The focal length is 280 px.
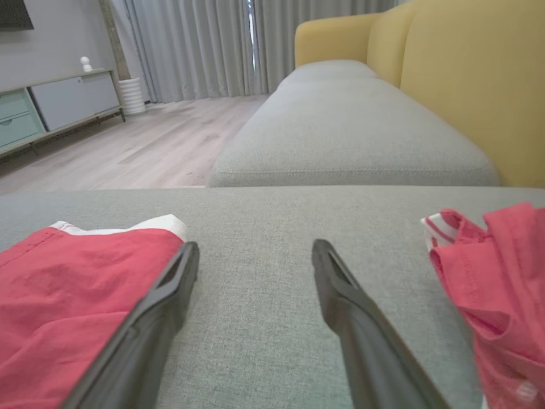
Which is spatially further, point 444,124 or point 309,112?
point 309,112

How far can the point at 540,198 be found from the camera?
340 mm

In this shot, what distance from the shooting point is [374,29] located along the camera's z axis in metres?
2.111

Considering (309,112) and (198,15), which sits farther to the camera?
(198,15)

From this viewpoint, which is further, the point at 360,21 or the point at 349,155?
the point at 360,21

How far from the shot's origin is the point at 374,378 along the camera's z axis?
0.060 meters

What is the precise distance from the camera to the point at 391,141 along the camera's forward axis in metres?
0.563

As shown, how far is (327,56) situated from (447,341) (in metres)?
2.680

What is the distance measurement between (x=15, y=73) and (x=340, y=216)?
9.422 ft

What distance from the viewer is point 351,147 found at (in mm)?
559

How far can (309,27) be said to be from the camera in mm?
2458

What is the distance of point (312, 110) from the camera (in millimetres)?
809

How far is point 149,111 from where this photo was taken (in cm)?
329.2

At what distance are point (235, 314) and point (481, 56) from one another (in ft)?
2.585

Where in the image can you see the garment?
(30,301)

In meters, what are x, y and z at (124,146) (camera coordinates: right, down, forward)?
(-1.100, -0.435, 2.040)

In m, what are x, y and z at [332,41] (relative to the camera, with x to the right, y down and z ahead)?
(0.485, -1.327, 2.420)

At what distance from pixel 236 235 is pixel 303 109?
652 mm
